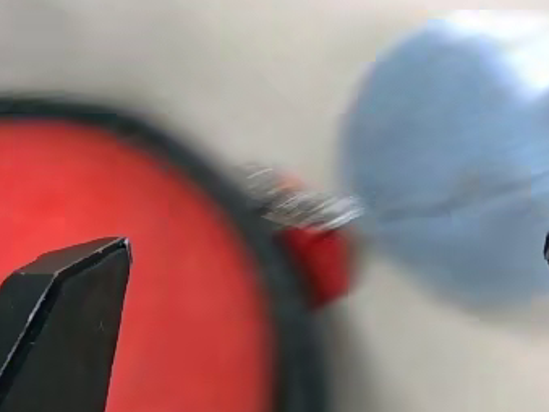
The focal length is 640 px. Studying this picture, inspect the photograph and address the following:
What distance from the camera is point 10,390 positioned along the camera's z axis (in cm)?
6.2

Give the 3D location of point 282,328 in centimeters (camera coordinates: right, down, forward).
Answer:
(0.2, 3.1, 16.3)

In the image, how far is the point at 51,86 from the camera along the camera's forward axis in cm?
20.4

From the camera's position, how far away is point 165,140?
192 millimetres

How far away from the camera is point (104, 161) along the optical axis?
18.4 centimetres

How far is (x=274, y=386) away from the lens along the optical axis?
0.155 meters

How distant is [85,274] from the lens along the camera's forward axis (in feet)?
0.273

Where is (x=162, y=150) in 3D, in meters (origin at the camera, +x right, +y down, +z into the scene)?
(-0.033, -0.017, 0.190)

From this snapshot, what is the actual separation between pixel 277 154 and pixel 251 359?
6.2 cm

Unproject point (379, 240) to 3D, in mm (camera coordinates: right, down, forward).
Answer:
(29, 10, 181)

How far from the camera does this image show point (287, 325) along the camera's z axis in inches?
6.47

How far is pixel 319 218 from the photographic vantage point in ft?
0.599

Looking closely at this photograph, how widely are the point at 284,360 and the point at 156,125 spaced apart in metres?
0.082

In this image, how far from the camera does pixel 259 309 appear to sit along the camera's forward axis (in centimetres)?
16.6
